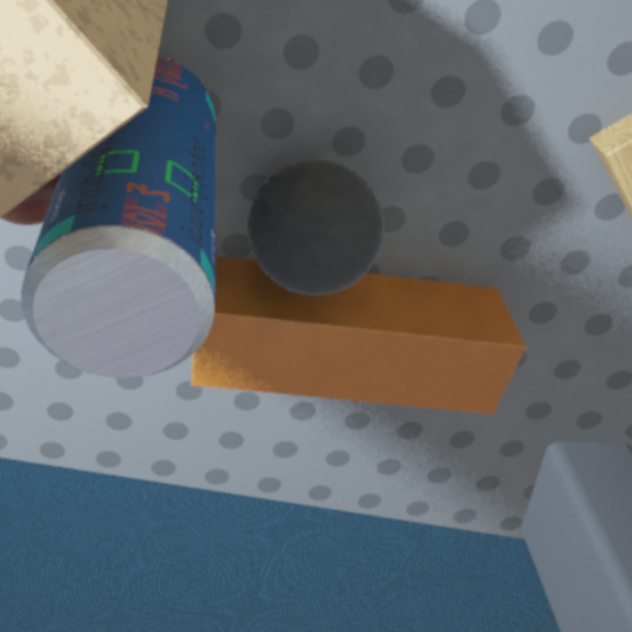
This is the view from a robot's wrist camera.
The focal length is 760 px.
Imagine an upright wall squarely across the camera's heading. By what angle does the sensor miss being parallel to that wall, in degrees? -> 50 deg
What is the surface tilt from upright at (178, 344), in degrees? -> 89 deg
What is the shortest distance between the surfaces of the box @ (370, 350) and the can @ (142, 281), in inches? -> 1.9 inches
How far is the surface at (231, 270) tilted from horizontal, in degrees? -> 90 deg
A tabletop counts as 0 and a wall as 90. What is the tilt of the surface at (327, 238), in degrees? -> 23 deg
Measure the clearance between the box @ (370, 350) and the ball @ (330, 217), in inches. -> 0.4 inches
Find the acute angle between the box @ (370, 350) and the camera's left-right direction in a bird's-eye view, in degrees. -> 12 deg
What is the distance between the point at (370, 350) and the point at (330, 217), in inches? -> 3.0 inches
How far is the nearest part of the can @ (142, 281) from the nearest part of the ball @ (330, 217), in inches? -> 0.9 inches
